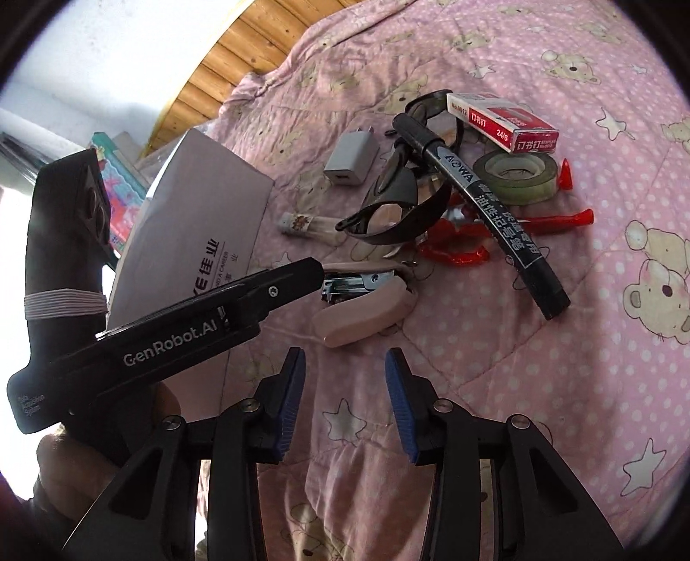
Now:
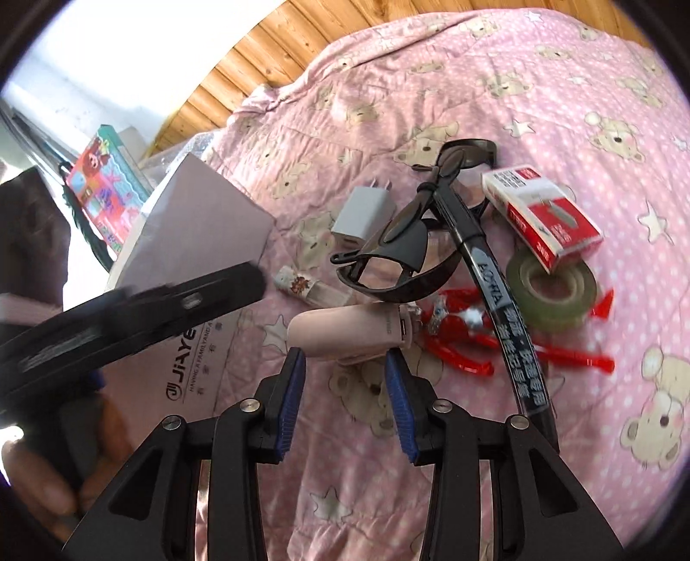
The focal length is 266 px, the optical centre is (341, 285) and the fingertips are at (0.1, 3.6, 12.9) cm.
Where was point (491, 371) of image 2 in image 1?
[481, 256]
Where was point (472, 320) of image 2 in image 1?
[454, 217]
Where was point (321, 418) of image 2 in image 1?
[329, 332]
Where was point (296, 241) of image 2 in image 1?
[294, 192]
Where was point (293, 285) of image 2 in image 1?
[294, 224]
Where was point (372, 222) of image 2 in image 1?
[358, 158]
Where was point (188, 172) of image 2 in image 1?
[192, 145]
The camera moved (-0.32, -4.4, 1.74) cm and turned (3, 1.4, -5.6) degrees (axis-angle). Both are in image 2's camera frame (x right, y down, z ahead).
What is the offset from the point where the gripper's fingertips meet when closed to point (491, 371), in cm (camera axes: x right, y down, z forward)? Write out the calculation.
Match in image 1: (481, 256)
Lens distortion: too large to triangulate
Estimated depth ~ 10.5 cm
Right of the camera ~ 7.0 cm
Down from the camera ~ 4.0 cm
From the fingertips = (right, down, depth) - fingertips = (7.0, 4.0, 10.5) - (0.1, 3.6, 12.9) = (6.9, 0.4, -2.4) cm
Would the fingertips close on that exact spot? no
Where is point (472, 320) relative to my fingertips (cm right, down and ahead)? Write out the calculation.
Match in image 1: (454, 217)
Lens distortion: too large to triangulate
Estimated depth ~ 11.2 cm
Right of the camera ~ 6.0 cm
Down from the camera ~ 1.6 cm
From the fingertips = (right, down, depth) - fingertips = (6.0, 1.6, 11.2) - (0.1, 3.6, 12.9) = (5.9, -2.0, -1.7) cm
Would the fingertips close on that exact spot? no
